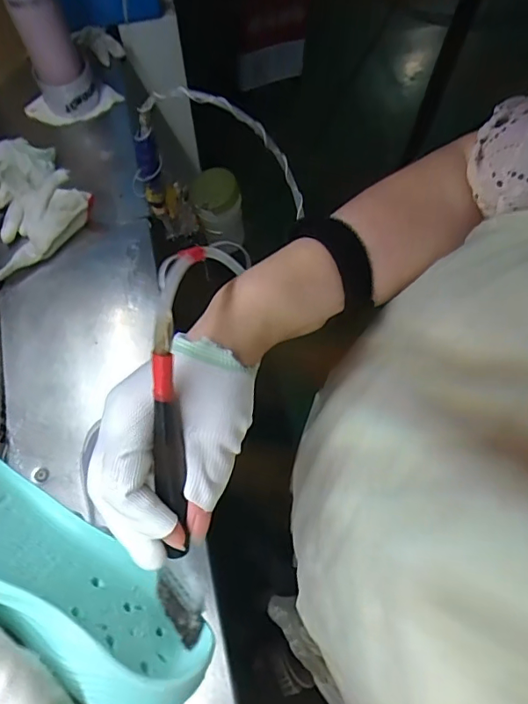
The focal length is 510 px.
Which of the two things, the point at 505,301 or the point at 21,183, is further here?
the point at 21,183

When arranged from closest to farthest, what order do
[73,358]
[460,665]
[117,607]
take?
[460,665], [117,607], [73,358]

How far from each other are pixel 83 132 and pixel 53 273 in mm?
265

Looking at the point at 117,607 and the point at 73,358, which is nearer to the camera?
the point at 117,607

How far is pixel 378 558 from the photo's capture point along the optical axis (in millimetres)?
230

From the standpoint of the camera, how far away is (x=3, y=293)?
666 millimetres

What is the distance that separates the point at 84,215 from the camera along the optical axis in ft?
2.221

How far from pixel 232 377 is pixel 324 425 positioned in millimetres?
87

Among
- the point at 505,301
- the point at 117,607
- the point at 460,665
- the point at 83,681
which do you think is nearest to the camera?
the point at 460,665

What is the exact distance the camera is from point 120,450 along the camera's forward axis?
25.4cm

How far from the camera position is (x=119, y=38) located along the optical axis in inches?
31.96

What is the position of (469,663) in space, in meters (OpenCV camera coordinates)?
(0.073, 0.110, 0.181)

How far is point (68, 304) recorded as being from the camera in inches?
25.47

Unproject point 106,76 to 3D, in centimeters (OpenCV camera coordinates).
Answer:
(-25.5, -44.5, 82.8)

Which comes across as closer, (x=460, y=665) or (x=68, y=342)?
(x=460, y=665)

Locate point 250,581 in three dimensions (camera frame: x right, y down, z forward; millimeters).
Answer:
(-14, 235, 521)

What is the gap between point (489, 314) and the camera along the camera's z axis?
0.218 m

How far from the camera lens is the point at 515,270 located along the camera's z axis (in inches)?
8.50

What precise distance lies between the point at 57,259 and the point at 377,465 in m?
0.572

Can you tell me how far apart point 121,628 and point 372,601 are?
0.457 ft

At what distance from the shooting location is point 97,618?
0.269 meters

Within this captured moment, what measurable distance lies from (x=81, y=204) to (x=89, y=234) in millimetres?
68

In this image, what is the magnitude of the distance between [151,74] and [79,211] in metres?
0.363
